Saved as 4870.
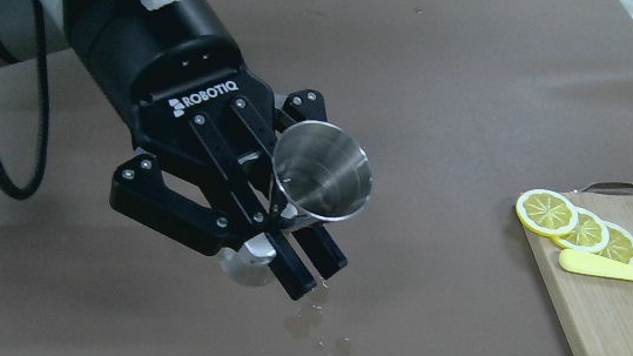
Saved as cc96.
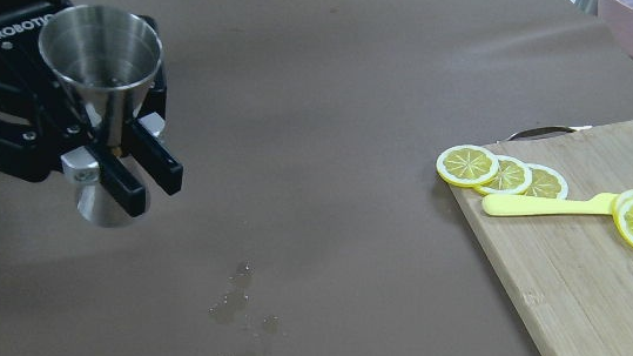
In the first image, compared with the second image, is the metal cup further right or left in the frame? right
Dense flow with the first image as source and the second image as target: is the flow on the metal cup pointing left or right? left
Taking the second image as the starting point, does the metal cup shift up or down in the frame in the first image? down
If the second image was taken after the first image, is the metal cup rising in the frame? yes
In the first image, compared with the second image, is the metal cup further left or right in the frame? right
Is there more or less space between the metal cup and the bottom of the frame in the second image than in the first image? more
